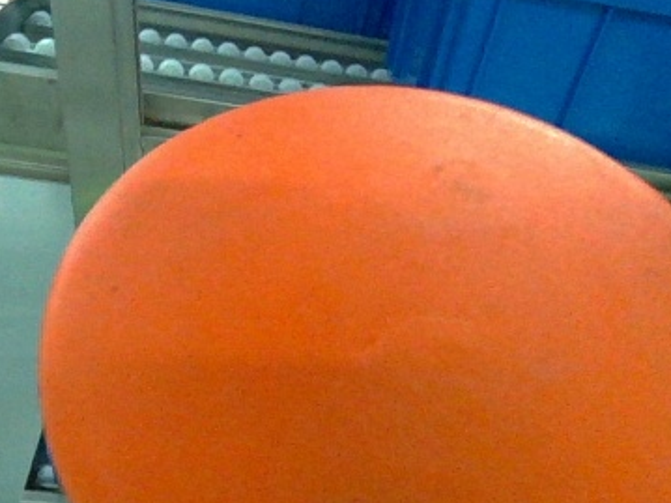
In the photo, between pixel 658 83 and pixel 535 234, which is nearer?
pixel 535 234

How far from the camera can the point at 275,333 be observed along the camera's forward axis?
0.204 ft

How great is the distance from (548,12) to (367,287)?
0.751 m

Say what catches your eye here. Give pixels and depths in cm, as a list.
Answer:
- capacitor [419, 417]: 6.0 cm

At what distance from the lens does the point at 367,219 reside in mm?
70

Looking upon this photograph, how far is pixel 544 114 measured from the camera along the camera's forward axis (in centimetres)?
80.1

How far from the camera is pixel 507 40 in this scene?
2.515 feet

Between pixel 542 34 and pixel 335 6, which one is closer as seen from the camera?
pixel 542 34

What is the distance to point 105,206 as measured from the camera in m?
0.072

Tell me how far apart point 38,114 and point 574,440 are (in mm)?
697

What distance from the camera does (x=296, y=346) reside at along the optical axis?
0.062 meters

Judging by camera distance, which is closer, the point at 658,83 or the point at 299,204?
the point at 299,204

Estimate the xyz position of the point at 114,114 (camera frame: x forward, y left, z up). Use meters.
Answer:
(0.644, 0.190, 0.117)

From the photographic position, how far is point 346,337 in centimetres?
6.3

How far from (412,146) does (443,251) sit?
13 millimetres

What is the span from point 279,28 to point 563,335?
111.1cm

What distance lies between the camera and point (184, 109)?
704 millimetres

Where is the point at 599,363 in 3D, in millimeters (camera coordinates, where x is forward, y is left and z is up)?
(64, -21, -9)
